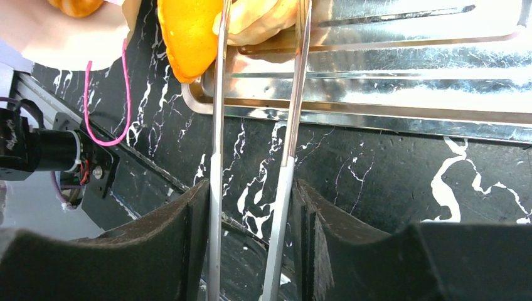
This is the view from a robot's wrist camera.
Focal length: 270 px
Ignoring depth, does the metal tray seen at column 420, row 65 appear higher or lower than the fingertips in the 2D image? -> The metal tray seen at column 420, row 65 is higher in the 2D image.
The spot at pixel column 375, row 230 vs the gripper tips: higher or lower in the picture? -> The spot at pixel column 375, row 230 is lower in the picture.
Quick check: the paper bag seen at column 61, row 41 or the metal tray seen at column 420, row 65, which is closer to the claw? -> Closest is the metal tray.
